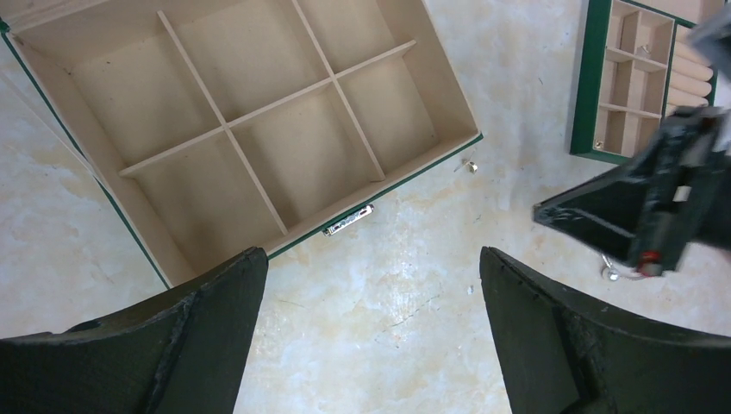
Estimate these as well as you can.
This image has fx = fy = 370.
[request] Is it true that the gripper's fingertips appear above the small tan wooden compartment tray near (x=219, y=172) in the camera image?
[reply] No.
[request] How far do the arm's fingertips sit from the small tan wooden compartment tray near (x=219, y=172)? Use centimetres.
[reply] Approx. 16.7 centimetres.
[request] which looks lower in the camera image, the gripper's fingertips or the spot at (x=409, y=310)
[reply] The spot at (x=409, y=310).
